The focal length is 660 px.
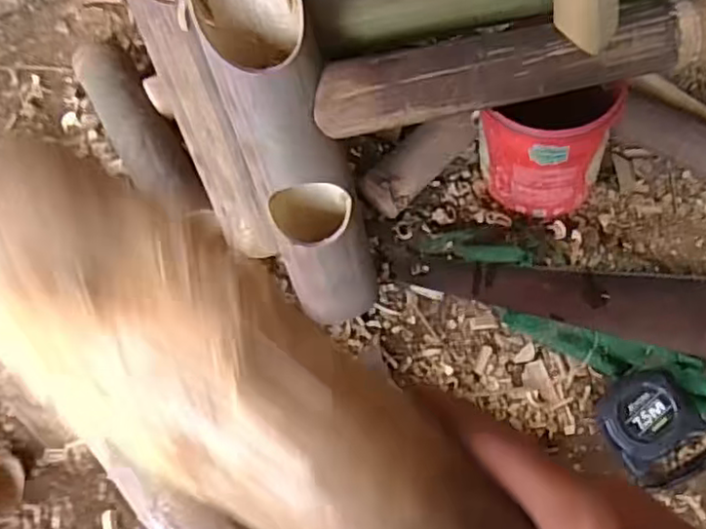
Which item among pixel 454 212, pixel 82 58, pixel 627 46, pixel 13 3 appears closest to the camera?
pixel 627 46

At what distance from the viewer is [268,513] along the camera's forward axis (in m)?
0.233

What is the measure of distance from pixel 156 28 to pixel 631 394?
507 mm

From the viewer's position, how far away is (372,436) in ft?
0.741

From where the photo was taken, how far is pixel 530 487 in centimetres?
22.7

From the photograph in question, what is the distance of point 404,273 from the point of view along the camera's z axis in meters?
0.695

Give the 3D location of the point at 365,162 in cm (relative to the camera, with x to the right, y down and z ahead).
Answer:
(1.9, -11.1, 73.7)

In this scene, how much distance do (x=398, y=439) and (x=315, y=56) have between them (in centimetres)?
36.9

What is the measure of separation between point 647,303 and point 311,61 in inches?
15.43

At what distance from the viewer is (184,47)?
56.1 cm

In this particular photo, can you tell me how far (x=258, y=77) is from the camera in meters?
0.509

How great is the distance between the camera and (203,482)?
0.777 ft

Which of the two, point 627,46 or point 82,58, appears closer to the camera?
point 627,46

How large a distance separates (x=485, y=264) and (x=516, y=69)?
21.7cm

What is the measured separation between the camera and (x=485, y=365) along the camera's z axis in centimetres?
65.1

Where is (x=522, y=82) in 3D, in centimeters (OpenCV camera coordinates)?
(14.0, -14.9, 52.8)

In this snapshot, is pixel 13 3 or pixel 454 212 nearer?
pixel 454 212

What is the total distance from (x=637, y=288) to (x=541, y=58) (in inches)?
10.35

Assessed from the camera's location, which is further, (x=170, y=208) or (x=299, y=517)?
(x=170, y=208)

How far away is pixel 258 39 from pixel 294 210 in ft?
0.518

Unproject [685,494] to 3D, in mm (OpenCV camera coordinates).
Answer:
(311, 216, 572)

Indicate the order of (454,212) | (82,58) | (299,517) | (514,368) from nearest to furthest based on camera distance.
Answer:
(299,517) → (514,368) → (454,212) → (82,58)

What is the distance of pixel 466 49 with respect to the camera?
1.719ft
